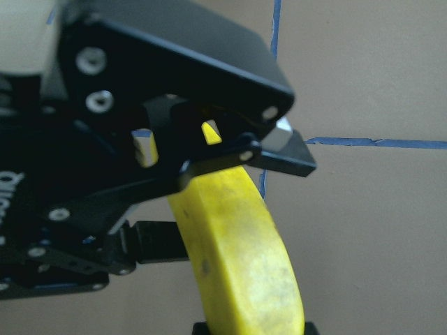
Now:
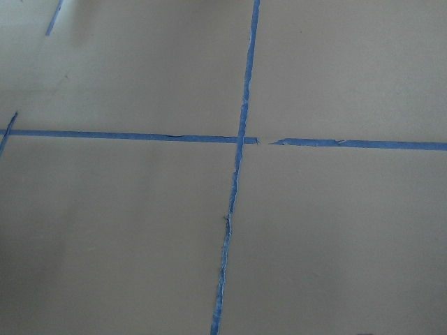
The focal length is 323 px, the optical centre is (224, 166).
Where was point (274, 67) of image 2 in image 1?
[300, 60]
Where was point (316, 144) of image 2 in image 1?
[351, 144]
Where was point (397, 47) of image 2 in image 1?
[433, 40]
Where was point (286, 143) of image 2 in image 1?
[317, 142]
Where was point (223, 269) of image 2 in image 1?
hidden
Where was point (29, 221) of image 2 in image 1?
hidden
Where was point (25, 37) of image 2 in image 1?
[24, 25]
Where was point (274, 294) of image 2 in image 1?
[312, 308]
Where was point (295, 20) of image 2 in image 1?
[322, 10]
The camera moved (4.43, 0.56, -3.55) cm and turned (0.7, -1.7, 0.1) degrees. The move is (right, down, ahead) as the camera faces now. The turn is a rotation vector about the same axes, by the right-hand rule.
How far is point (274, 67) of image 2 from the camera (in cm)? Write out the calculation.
Match in image 1: (300, 60)
Lens distortion: small
With the camera's turn undone = (300, 60) rotated by (-0.7, 1.7, -0.1) degrees = (310, 63)
Shift in x = 310 − 274 = 36 px
Pixels from centre = 310 − 224 = 86 px
Depth = (focal length × move right − pixels from centre × move ahead) ÷ shift = (323 × 4.43 − 86 × (-3.55)) ÷ 36 = (1430.89 − (-305.3)) ÷ 36 = 1736.19 ÷ 36 = 48.2 cm
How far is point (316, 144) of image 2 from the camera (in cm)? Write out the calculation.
Match in image 1: (351, 144)
Lens distortion: small
With the camera's turn undone = (351, 144) rotated by (-0.7, 1.7, -0.1) degrees = (362, 147)
Shift in x = 362 − 316 = 46 px
Pixels from centre = 362 − 224 = 138 px
Depth = (focal length × move right − pixels from centre × move ahead) ÷ shift = (323 × 4.43 − 138 × (-3.55)) ÷ 46 = (1430.89 − (-489.9)) ÷ 46 = 1920.79 ÷ 46 = 41.8 cm
